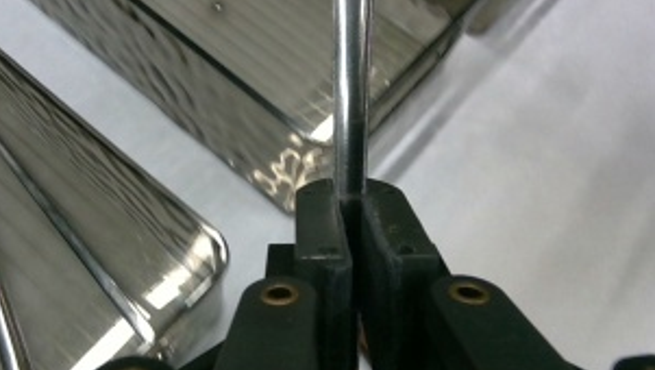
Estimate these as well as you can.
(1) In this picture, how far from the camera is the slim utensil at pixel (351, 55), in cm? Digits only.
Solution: 8.2
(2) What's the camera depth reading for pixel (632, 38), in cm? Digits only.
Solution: 34.4
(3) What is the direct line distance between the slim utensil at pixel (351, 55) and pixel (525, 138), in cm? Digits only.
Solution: 23.5
